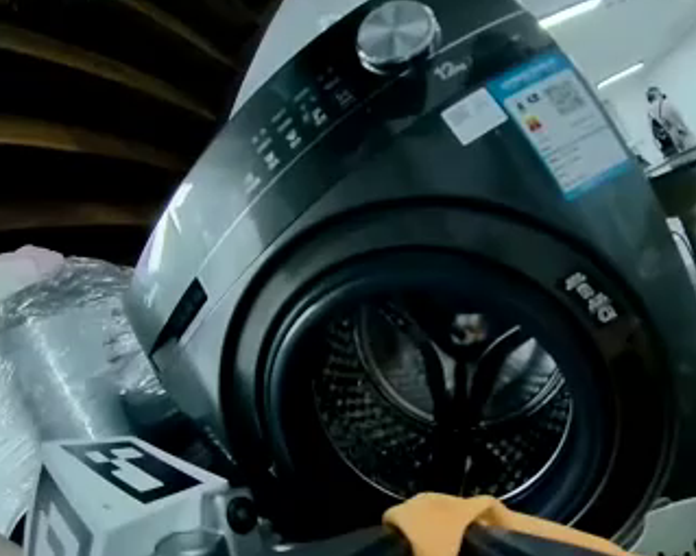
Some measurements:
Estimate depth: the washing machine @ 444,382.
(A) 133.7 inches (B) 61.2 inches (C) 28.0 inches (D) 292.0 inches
C
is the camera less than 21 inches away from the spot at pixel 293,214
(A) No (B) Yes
B
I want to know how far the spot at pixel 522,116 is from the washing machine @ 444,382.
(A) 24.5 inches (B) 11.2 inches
A
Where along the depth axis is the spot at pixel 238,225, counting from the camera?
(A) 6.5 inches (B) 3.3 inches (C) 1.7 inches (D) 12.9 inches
D
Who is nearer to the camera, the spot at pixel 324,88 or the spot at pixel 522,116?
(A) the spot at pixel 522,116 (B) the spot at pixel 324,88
A
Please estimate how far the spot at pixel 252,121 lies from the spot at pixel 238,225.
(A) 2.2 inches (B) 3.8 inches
B
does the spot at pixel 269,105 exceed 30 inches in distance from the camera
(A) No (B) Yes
A
